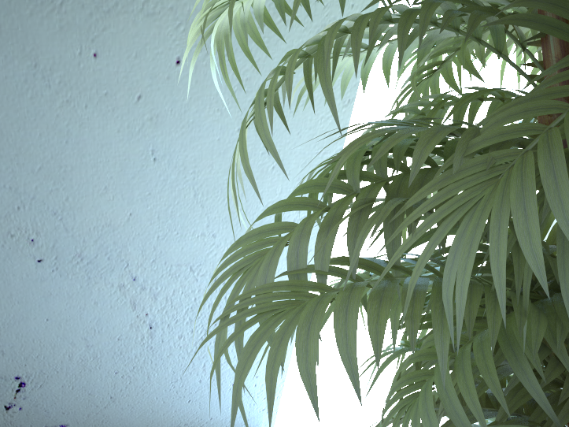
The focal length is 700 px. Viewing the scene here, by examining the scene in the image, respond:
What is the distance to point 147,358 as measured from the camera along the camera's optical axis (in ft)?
6.80

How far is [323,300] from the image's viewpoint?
462 millimetres

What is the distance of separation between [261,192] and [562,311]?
1.24 meters

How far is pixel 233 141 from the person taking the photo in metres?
1.60

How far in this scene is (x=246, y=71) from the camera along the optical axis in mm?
1480

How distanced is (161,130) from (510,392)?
3.51 feet

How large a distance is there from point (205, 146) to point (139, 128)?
154mm

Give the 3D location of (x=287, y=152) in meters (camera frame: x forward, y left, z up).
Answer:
(1.66, -0.01, 0.15)

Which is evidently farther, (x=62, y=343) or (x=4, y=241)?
(x=62, y=343)

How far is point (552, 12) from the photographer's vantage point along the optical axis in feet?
1.73

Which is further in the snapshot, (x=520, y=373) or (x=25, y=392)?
(x=25, y=392)

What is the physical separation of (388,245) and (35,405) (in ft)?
6.10

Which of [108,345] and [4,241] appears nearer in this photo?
[4,241]

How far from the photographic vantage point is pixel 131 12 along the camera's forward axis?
52.7 inches

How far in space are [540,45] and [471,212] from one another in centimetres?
28

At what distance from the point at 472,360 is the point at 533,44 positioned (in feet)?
0.99

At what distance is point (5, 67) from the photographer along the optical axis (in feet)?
4.47

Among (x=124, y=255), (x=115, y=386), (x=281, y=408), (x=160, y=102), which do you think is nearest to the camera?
(x=160, y=102)

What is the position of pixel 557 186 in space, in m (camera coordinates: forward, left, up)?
(0.40, -0.16, 0.02)

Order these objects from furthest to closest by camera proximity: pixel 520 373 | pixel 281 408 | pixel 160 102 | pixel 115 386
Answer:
pixel 281 408 → pixel 115 386 → pixel 160 102 → pixel 520 373

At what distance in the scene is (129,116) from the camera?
1498 millimetres

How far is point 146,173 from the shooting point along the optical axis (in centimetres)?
161

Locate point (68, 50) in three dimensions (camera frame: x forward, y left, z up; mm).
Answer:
(1365, 419, 317)
